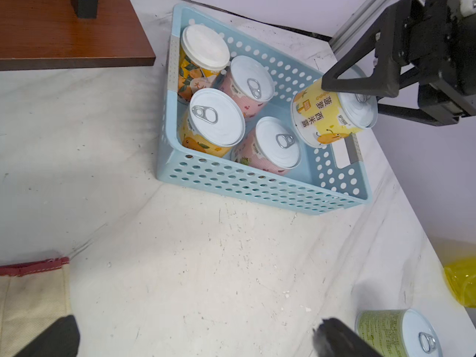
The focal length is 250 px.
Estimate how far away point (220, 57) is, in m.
0.320
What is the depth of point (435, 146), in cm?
55.8
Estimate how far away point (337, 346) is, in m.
0.086
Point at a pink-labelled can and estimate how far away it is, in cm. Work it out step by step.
Position in the image: (270, 149)
Opposite edges: (248, 134), (290, 169)
Apparent size = sqrt((290 - 248)**2 + (169 - 134)**2) = 55 px
Actual size ~ 6.8 cm
Distance from the camera = focal length * actual size / apparent size = 250 * 6.8 / 55 = 30.9 cm
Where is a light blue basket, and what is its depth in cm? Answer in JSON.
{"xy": [299, 196], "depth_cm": 32.5}
